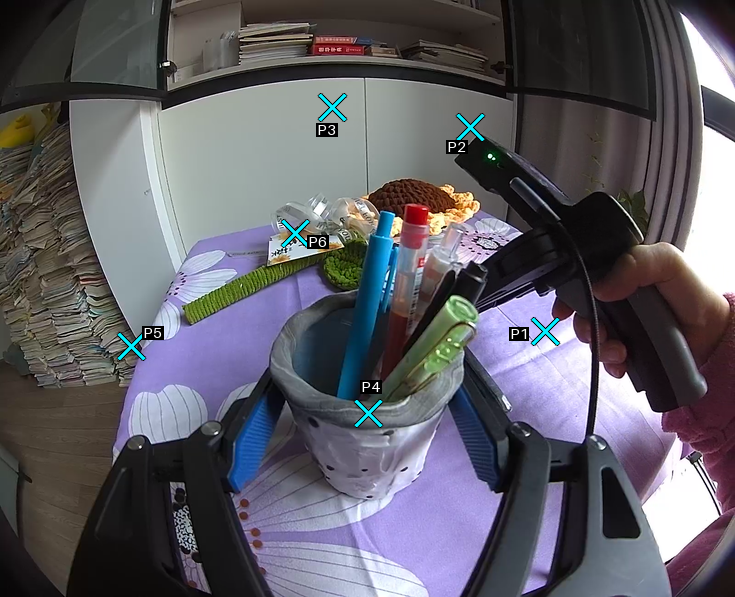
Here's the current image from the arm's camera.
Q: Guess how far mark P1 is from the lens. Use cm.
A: Roughly 23.9 cm.
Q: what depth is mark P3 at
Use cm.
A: 55.7 cm.
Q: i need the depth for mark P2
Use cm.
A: 68.9 cm from the camera.
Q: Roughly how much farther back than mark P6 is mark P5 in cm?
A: Roughly 31.8 cm.
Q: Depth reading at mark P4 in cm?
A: Estimated at 7.6 cm.
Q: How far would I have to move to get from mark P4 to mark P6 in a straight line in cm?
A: ~33.4 cm
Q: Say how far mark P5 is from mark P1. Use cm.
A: Roughly 108.2 cm.
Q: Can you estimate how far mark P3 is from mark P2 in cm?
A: They're about 41.6 cm apart.
